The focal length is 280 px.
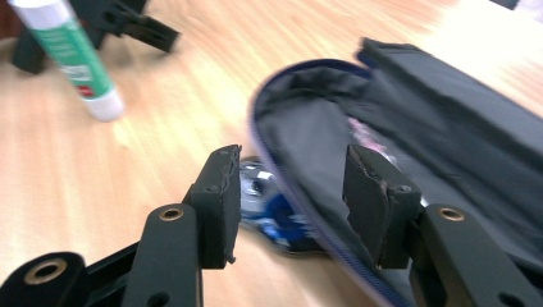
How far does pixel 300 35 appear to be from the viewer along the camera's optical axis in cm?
31.0

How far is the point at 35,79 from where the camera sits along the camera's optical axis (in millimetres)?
265

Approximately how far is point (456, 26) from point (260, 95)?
284 millimetres

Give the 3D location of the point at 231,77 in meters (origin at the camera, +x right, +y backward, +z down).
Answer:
(-0.038, -0.266, -0.072)

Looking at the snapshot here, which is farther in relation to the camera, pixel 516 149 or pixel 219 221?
pixel 516 149

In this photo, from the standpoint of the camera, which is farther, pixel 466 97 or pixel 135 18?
pixel 135 18

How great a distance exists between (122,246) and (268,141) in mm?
111

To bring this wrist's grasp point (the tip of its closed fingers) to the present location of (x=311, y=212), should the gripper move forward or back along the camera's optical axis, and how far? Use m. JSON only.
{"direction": "forward", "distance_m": 0.035}

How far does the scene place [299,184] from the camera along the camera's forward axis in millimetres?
162

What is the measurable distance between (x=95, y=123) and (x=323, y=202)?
198 millimetres

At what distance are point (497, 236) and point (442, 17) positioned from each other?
11.02 inches

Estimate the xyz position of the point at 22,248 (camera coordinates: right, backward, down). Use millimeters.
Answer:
(-153, -170, 59)

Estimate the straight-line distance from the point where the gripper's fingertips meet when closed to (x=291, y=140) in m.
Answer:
0.090

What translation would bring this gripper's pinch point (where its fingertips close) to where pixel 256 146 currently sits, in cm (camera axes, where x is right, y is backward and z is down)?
(-1.7, -5.2, -1.1)

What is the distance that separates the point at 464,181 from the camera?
182 millimetres

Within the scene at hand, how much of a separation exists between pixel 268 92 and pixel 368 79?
0.085m

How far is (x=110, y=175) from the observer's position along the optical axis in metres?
0.201

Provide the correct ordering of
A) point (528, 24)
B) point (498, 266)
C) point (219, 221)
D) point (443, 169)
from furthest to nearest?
point (528, 24) → point (443, 169) → point (219, 221) → point (498, 266)

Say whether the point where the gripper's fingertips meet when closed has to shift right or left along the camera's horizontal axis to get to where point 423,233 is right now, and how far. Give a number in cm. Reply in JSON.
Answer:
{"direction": "right", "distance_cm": 2.8}

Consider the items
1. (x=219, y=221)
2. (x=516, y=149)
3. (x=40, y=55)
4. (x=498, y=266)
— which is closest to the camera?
(x=498, y=266)

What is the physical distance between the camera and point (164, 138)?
8.69 inches

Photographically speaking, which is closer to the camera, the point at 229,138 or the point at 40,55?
the point at 229,138

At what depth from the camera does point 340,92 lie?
229 millimetres

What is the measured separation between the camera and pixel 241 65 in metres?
0.276

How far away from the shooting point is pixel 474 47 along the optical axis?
0.295 metres

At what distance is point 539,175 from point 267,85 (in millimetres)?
166

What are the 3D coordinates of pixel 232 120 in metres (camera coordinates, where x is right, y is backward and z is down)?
(-0.032, -0.232, -0.027)
